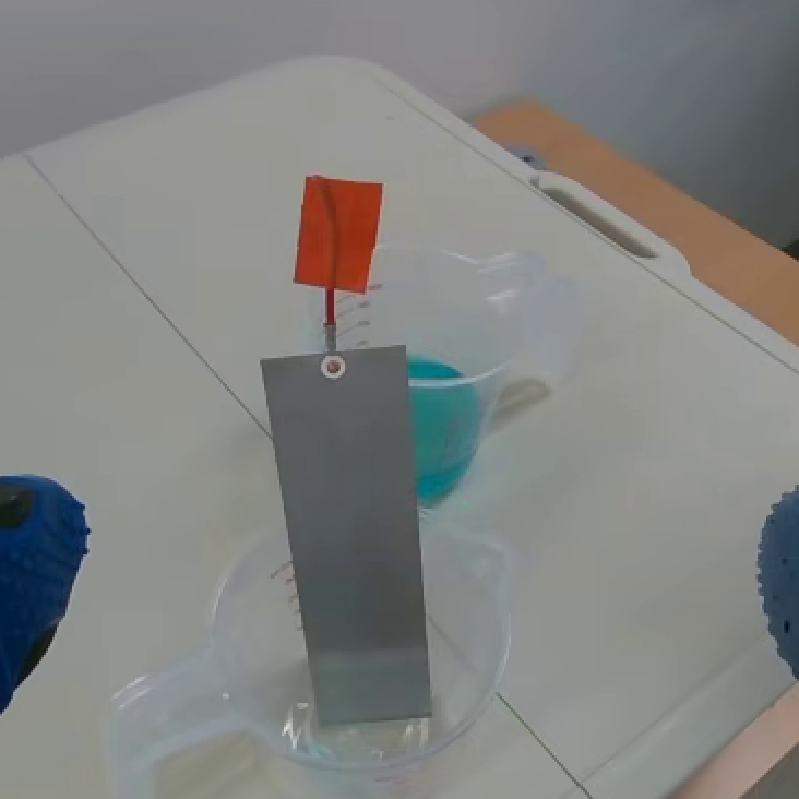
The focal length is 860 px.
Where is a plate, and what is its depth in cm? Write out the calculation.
Position in the image: (341, 531)
Edge pixels: (290, 544), (418, 530)
Apparent span = sqrt((418 - 290)^2 + (544 - 530)^2) = 129 px
True span ≈ 4.4 cm
Distance = focal length * true span / apparent span = 860 * 4.4 / 129 = 29.3 cm
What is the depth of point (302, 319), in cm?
47.6
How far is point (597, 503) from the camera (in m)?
0.402
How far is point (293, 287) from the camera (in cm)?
49.2
